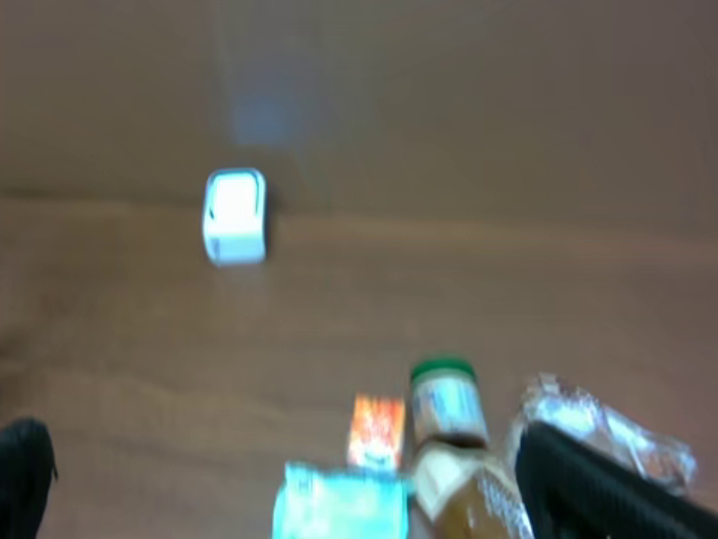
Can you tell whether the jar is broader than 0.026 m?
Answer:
Yep
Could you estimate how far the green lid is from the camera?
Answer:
0.48 m
